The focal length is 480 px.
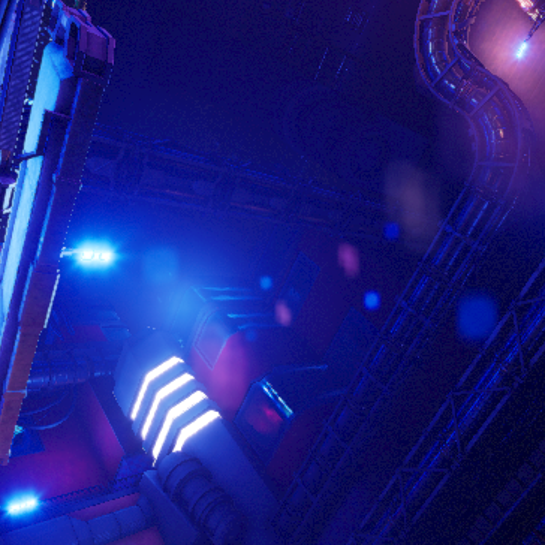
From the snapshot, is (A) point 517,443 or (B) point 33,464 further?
(B) point 33,464

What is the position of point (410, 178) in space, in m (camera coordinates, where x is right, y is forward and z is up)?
(16.29, 54.94, 10.76)

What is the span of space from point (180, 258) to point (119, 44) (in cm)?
2944

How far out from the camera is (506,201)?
952 inches

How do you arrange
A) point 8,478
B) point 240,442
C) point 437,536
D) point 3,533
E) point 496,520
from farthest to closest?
1. point 8,478
2. point 240,442
3. point 3,533
4. point 437,536
5. point 496,520

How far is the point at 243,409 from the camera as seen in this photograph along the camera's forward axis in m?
41.3

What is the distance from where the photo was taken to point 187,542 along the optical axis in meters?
33.4

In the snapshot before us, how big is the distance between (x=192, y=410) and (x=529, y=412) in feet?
98.8

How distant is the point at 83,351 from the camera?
54.7 m

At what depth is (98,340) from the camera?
59576 mm

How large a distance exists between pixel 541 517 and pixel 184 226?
199ft

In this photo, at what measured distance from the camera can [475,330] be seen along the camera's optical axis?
35.6 metres

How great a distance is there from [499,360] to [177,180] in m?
16.9

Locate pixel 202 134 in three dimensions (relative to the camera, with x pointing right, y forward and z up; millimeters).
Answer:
(-10468, 76895, 21416)

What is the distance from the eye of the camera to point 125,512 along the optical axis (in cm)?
3606

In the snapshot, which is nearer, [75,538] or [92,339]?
[75,538]

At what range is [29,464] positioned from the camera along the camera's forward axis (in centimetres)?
4706

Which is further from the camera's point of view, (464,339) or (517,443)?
(464,339)

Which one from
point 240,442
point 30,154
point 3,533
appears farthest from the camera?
point 240,442

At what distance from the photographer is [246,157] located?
70633mm

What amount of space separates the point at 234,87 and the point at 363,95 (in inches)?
696

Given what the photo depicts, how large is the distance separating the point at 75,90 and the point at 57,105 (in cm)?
35

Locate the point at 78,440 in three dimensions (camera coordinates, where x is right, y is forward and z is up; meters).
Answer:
(-20.10, 51.55, -17.83)
